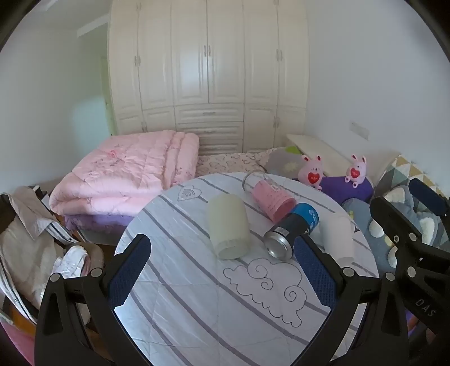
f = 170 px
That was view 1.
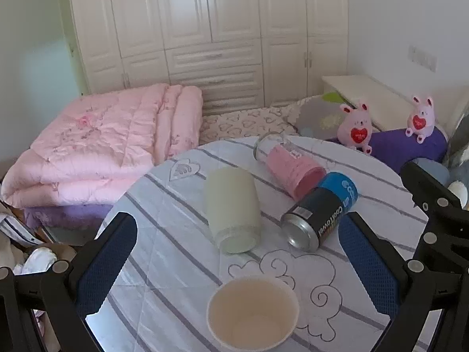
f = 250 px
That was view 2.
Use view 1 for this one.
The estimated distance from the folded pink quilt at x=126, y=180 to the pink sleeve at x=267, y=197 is 0.73 meters.
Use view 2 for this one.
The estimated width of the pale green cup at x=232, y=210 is 0.07 meters.
